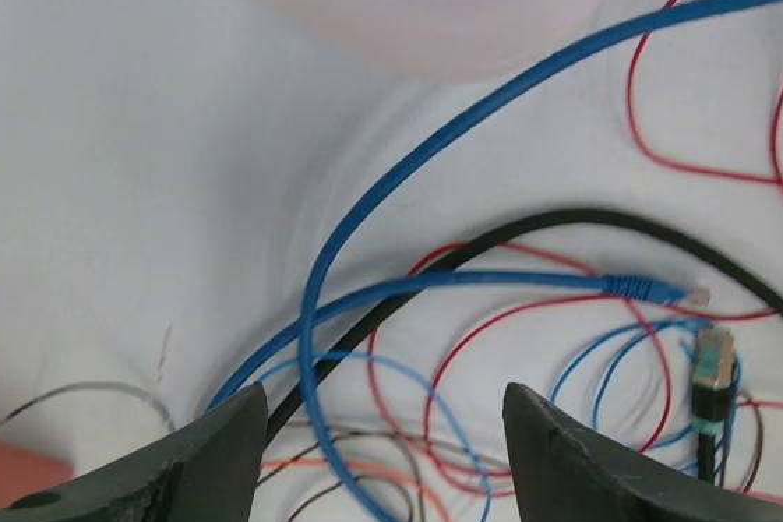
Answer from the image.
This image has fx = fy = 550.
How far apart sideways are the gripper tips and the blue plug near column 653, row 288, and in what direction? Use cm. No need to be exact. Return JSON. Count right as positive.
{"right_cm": 11}
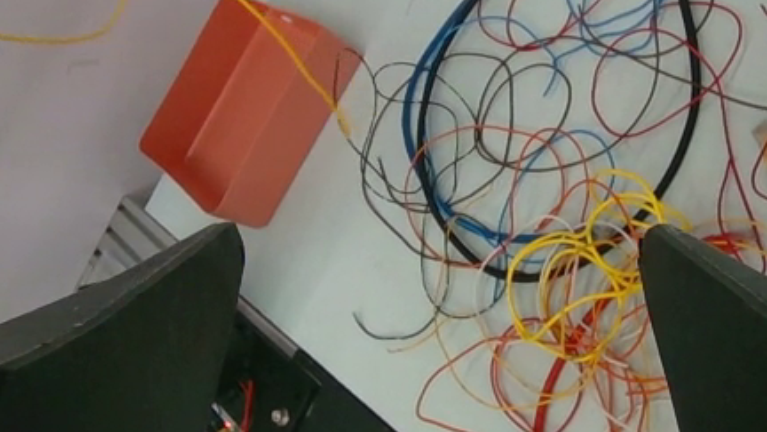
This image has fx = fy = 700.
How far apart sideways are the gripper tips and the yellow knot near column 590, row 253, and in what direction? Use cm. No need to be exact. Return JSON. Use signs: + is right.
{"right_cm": 9}
